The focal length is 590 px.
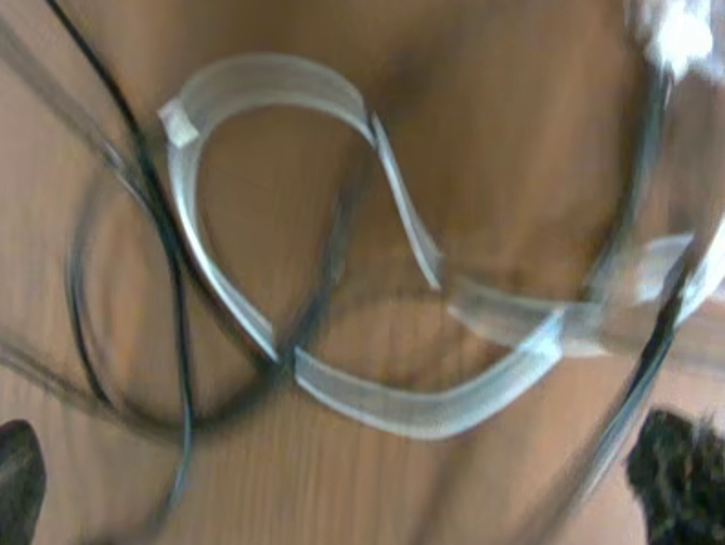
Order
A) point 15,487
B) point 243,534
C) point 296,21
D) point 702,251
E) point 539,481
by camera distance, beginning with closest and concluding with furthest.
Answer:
point 15,487, point 702,251, point 539,481, point 296,21, point 243,534

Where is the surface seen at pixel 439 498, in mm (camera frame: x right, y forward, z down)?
(28, 227, 85)

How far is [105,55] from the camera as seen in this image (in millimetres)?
278

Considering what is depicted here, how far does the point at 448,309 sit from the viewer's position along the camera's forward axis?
220 mm

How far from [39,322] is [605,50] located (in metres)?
0.295

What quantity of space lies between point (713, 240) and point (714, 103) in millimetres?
41

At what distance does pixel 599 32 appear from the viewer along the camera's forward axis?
19.2 cm

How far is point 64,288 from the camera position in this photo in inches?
11.79

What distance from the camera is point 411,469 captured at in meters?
0.230

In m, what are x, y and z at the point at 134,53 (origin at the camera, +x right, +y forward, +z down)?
(-0.108, 0.270, -0.103)

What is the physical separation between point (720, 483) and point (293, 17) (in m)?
0.217

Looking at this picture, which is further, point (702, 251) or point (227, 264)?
point (227, 264)

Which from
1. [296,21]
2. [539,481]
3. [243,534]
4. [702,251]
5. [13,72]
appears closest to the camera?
[702,251]

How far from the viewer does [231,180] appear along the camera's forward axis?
253mm

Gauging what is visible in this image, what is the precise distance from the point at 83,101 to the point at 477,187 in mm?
202

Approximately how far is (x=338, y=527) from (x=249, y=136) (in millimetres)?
167

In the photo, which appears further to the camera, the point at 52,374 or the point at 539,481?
the point at 52,374

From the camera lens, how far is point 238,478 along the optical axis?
10.40 inches

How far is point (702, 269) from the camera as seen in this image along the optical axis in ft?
0.610

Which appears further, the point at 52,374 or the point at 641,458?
the point at 52,374

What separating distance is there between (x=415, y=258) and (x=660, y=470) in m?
0.138

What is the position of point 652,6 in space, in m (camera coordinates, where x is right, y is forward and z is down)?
(0.089, 0.185, -0.082)

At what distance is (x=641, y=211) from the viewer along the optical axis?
19.1 cm
